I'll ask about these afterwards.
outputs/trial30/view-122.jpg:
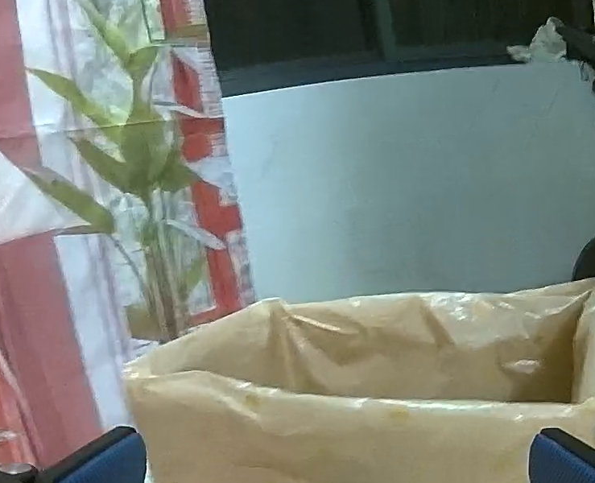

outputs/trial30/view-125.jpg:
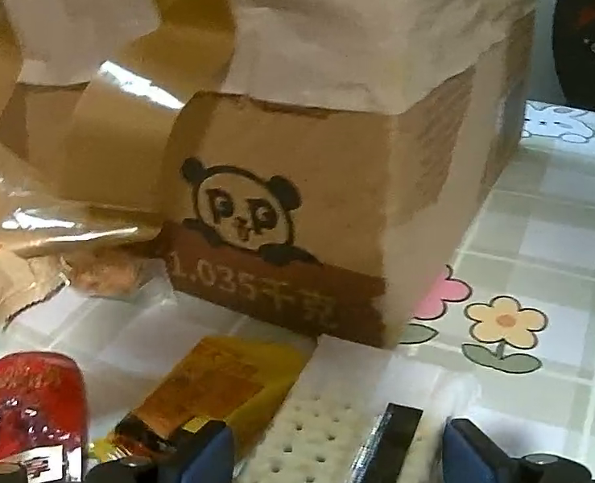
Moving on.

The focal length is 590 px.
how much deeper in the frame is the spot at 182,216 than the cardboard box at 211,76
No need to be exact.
About 56 millimeters
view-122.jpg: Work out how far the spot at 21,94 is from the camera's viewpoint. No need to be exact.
About 713 millimeters
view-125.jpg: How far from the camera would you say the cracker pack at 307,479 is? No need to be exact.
About 125 millimeters
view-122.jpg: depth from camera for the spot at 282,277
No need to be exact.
About 1392 millimeters
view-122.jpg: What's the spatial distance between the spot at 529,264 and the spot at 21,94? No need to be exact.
About 1367 millimeters
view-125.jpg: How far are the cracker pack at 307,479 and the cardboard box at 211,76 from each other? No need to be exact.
About 107 millimeters
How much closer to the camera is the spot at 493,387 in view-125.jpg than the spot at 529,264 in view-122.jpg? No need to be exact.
1411 millimeters
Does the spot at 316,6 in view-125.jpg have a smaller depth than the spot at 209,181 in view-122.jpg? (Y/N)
Y
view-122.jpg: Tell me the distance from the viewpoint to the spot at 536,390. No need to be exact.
About 429 millimeters
